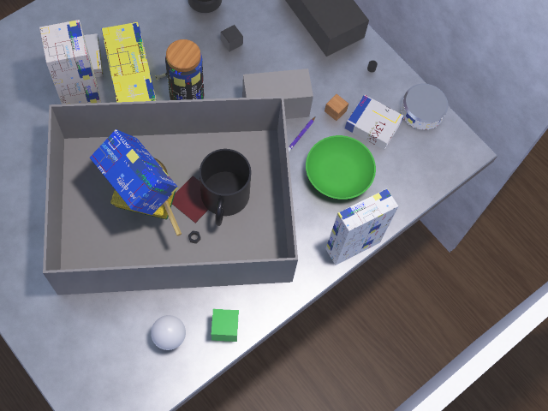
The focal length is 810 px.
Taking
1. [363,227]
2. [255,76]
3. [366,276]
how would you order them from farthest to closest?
[366,276]
[255,76]
[363,227]

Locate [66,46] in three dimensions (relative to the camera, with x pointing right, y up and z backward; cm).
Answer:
(-34.1, 26.1, -132.6)

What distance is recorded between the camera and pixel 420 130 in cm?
152.7

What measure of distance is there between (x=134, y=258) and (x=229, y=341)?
21.9 cm

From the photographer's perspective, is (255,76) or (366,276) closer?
(255,76)

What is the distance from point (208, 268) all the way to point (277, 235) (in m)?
0.180

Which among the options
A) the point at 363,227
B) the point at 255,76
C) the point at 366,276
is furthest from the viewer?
the point at 366,276

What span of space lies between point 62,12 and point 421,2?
72.8 cm

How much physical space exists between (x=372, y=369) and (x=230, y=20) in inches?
39.89

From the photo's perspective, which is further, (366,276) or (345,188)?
(366,276)

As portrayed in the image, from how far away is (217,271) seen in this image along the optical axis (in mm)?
1314

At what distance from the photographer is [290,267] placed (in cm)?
132.1

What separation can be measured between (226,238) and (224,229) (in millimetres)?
18

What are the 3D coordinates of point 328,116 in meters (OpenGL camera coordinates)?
(0.103, 0.169, -1.529)

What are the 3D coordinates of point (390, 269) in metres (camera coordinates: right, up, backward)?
(0.323, -0.176, -2.230)

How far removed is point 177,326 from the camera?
4.280 feet

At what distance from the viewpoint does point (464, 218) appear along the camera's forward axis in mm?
2071

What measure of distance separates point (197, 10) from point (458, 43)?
0.534m

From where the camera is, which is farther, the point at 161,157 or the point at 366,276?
the point at 366,276

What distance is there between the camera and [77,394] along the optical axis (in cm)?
130.5

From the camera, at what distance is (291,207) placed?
1.321 metres

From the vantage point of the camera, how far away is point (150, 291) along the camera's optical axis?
54.23 inches

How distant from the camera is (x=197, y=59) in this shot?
1390 mm
